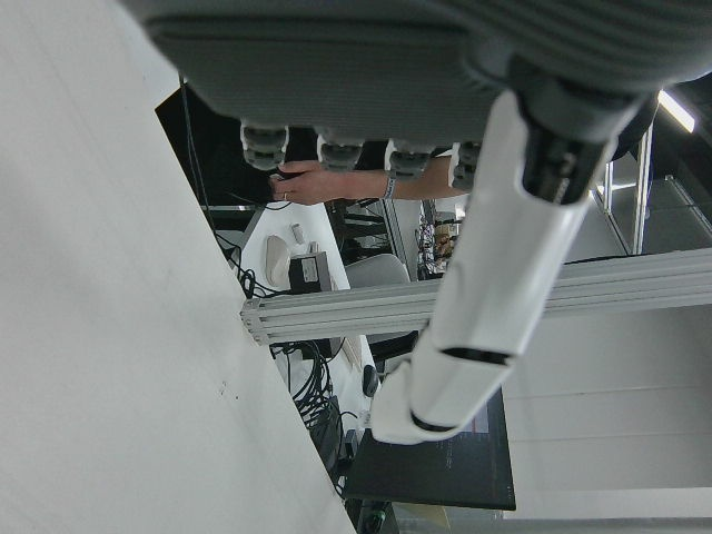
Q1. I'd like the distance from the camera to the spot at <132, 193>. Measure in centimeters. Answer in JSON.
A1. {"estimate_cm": 53.0}

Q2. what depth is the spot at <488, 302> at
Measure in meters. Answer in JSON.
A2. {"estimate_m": 0.098}

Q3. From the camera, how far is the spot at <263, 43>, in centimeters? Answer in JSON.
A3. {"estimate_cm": 8.0}

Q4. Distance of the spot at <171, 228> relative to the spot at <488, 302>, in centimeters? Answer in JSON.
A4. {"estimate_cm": 54.6}

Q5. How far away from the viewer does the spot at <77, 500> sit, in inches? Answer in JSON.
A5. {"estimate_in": 16.4}

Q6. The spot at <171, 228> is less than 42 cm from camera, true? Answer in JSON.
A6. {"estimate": false}

